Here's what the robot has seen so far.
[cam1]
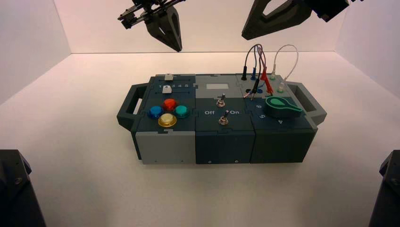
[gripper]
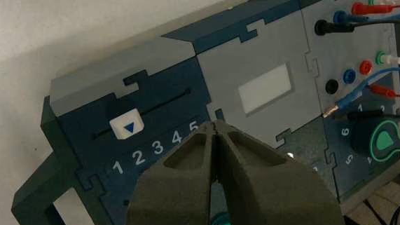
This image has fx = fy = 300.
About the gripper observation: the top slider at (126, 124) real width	2.0 cm
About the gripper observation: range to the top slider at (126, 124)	19.9 cm
